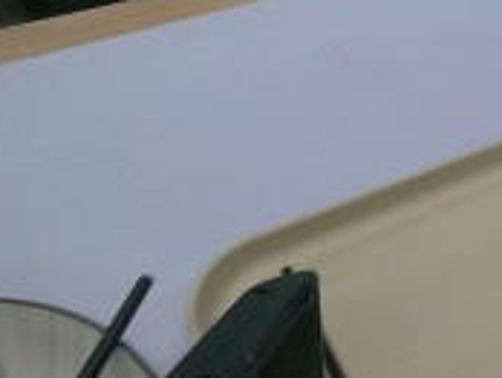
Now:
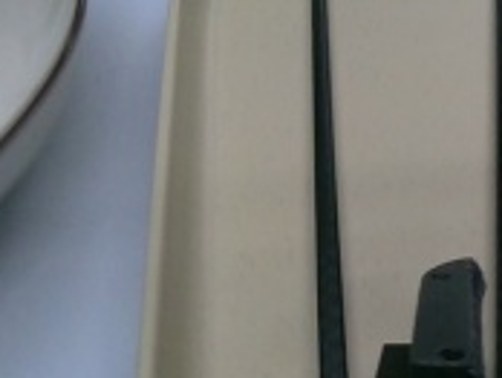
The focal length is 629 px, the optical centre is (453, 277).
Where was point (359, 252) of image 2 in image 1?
out of view
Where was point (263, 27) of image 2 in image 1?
hidden
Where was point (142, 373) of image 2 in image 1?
out of view
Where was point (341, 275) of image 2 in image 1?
out of view
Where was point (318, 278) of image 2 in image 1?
out of view
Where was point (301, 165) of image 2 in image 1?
out of view
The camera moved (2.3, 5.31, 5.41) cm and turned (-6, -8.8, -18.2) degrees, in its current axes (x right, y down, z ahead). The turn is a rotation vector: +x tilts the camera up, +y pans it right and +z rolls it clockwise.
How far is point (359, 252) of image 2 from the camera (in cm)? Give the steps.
Match in image 1: out of view, so can't triangulate
Estimated depth ≈ 13.8 cm
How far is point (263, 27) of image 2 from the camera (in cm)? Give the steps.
Match in image 1: hidden, so can't triangulate
Estimated depth ≈ 18.0 cm
